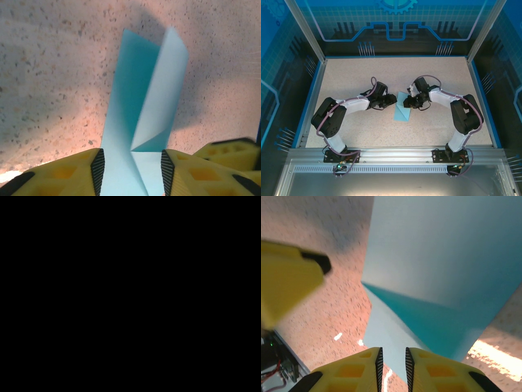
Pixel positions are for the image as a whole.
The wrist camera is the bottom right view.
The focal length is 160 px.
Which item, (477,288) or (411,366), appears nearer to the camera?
(411,366)

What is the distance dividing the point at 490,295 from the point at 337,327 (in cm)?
19.0

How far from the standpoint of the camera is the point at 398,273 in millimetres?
140

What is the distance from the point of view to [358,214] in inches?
6.02

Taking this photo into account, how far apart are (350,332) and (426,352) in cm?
14.4

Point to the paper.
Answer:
[444,257]

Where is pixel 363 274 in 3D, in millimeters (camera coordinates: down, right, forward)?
(-22, -30, 168)

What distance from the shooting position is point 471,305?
109 millimetres

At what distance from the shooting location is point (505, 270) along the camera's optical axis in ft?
0.30

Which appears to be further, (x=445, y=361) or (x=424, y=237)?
(x=424, y=237)

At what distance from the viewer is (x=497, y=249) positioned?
3.66 inches

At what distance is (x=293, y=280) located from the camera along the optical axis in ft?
0.28

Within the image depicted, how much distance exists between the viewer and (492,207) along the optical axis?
90 mm

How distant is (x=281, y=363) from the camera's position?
1.354ft

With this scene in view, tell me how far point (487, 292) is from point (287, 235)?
293 mm

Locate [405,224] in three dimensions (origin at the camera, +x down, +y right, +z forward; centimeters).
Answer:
(-5.6, 1.1, 12.5)

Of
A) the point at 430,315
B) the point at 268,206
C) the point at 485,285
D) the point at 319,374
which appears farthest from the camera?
the point at 268,206
